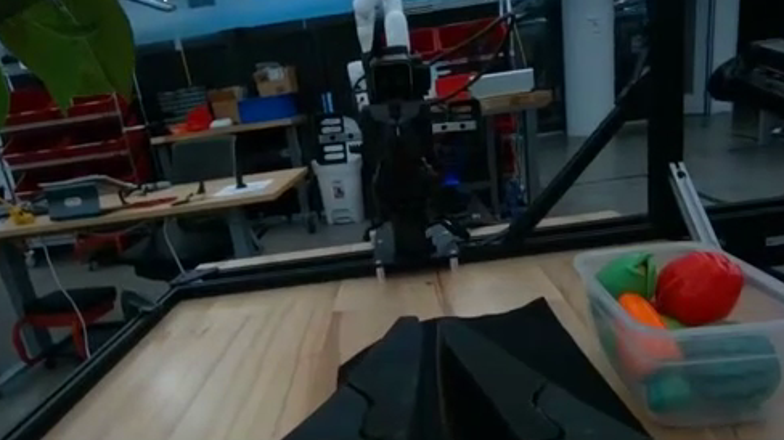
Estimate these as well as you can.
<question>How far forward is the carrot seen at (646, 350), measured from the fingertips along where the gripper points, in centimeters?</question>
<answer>21.6 cm.</answer>
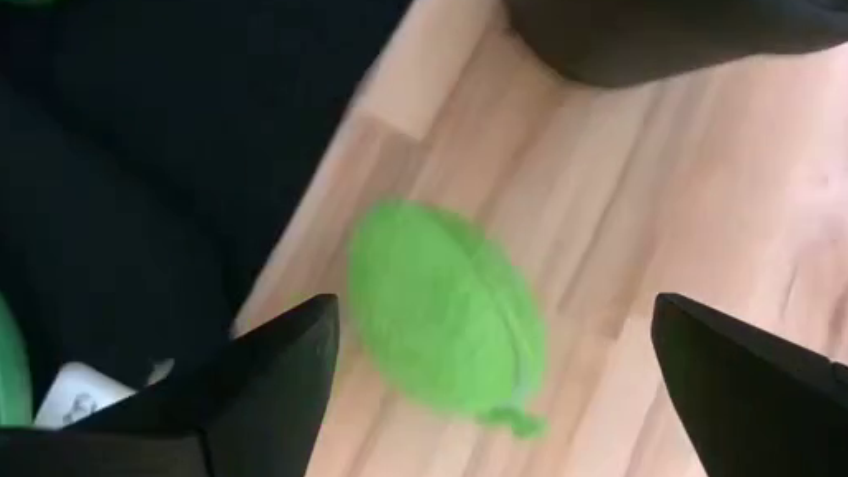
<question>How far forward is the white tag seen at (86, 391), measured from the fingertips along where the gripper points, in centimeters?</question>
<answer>2.2 cm.</answer>
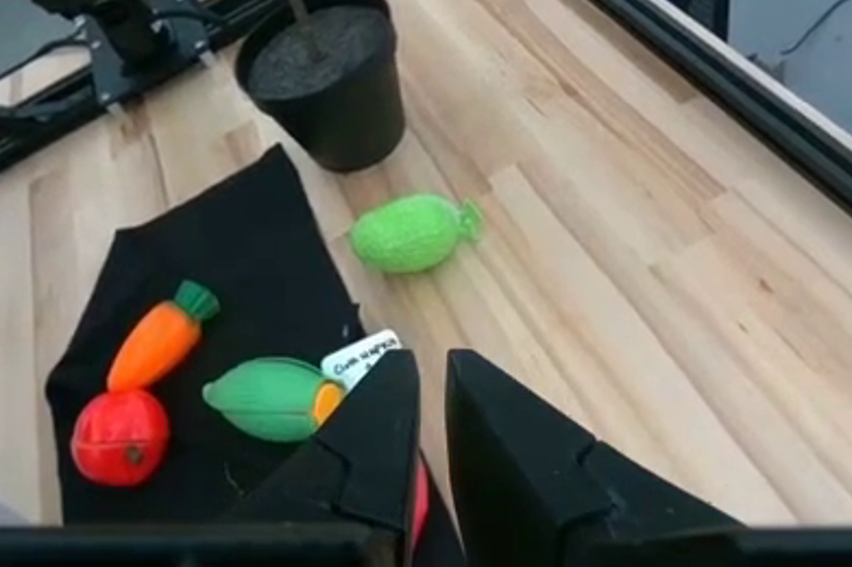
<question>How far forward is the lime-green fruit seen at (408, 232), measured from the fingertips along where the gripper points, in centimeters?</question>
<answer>33.0 cm.</answer>
